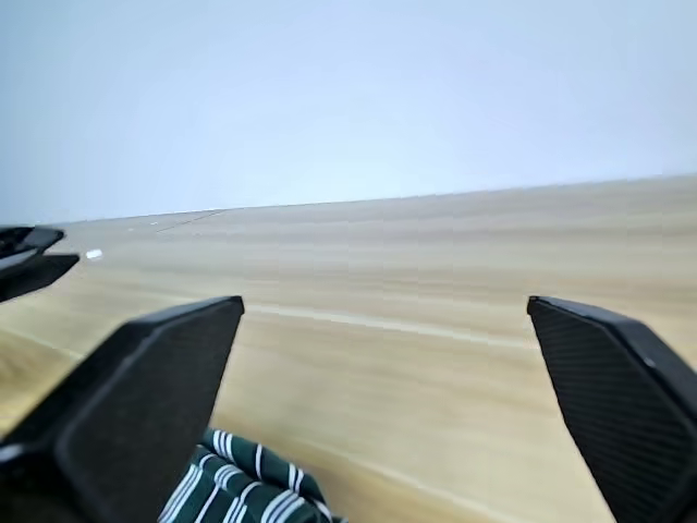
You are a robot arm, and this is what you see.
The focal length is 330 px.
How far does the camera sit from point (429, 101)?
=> 56.6 cm
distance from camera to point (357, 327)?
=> 32.1 cm
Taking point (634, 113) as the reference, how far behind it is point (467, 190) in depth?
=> 14.9 cm
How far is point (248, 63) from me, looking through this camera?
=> 65.9 cm
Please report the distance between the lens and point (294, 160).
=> 71.2 cm
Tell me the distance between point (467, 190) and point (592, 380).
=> 59.7 cm
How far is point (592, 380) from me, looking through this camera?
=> 7.0 cm
